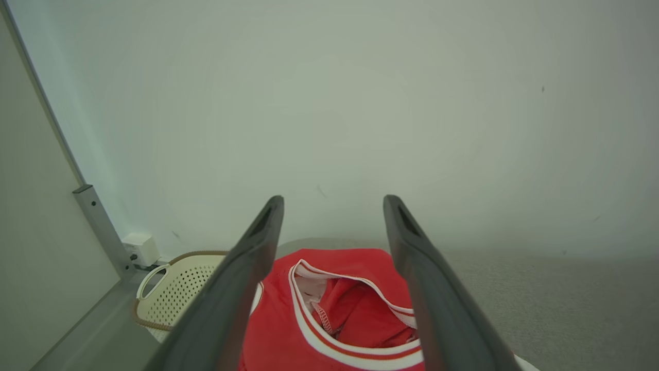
more remote of the cream basket at (175, 293) and point (240, 172): The cream basket at (175, 293)
point (276, 299) z-depth: 23.2 cm
lens-to-point (515, 291) distance: 29.5 cm
Euclidean the cream basket at (175, 293)–point (515, 291): 75.1 cm
sensor-to-point (142, 136) distance: 59.7 cm
point (142, 136)–point (43, 183) distance: 22.9 cm
closer to viewer point (359, 259) vs point (322, 232): Point (359, 259)
